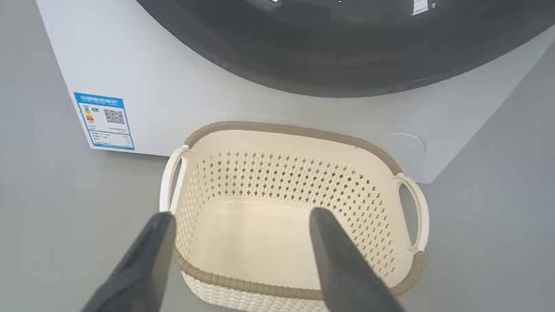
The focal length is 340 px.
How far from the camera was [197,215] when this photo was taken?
0.464m

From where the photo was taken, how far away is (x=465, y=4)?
312mm

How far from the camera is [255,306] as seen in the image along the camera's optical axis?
35.3cm

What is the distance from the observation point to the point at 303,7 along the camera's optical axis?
1.074ft

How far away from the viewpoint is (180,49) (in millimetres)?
374

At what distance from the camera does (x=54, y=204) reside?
44.6cm

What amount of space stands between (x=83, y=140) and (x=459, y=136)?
572 mm

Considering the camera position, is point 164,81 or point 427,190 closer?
point 164,81

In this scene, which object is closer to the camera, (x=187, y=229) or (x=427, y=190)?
(x=187, y=229)

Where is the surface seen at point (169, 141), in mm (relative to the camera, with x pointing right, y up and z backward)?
(-161, 21, -493)

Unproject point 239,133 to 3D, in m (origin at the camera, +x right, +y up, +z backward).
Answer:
(-0.050, 0.029, -0.439)

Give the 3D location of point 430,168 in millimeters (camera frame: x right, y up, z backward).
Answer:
(241, -21, -553)

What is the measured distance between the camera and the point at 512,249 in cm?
54.4

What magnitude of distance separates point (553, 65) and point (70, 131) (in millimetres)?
1266

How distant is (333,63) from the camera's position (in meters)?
0.346

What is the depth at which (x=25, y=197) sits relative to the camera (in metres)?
0.444

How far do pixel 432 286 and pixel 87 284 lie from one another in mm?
454

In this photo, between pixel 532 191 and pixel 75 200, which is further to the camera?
pixel 532 191

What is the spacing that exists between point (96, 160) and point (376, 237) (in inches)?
16.81

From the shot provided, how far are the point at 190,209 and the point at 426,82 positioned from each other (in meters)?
0.314

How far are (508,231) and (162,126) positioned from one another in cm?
57.3
